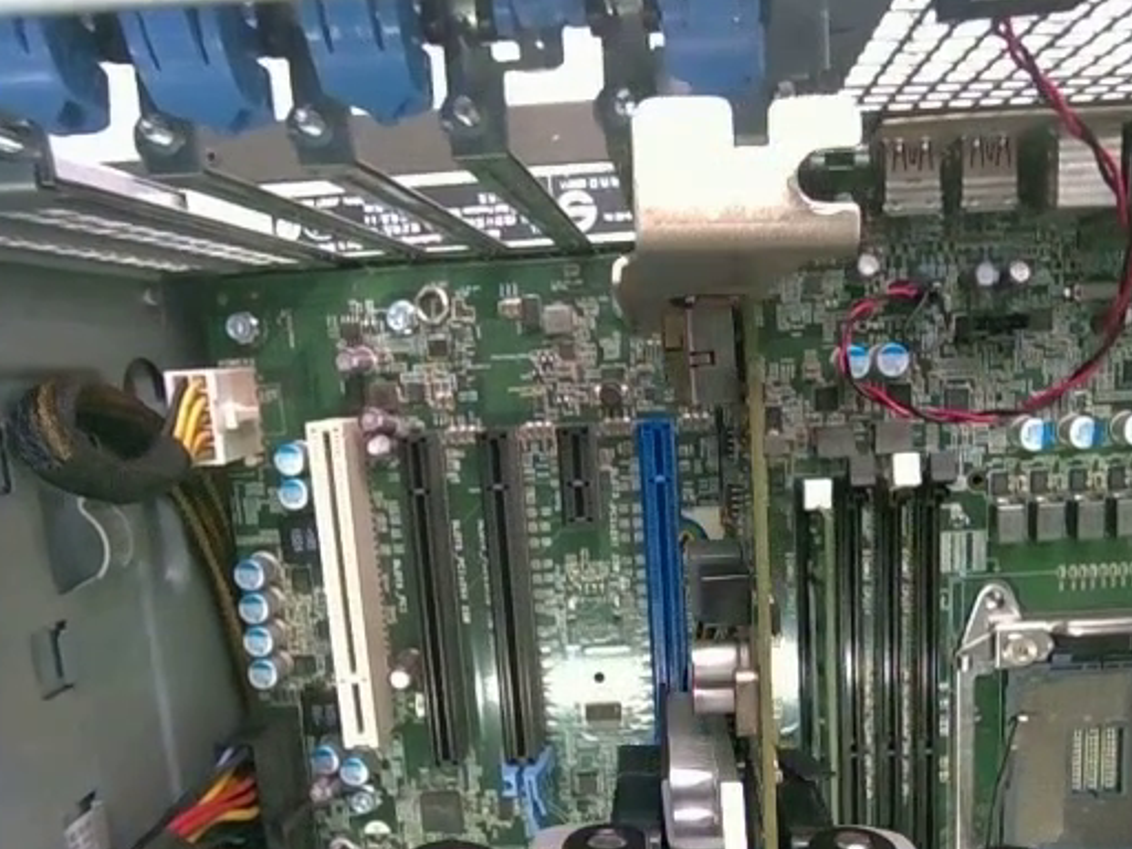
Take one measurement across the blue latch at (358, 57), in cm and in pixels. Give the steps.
Actual span ~ 1.2 cm
Opposite edges: (315, 68), (420, 42)
Span in pixels = sqrt((420 - 315)**2 + (68 - 42)**2) = 108 px
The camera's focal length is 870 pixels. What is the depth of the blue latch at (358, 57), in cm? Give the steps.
Depth = focal length * actual span / span in pixels = 870 * 1.2 / 108 = 9.7 cm
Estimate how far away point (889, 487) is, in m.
0.217
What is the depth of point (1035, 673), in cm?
23.3
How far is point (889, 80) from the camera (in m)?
0.158
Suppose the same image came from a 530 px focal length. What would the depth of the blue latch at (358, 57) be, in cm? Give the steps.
Depth = focal length * actual span / span in pixels = 530 * 1.2 / 108 = 5.9 cm
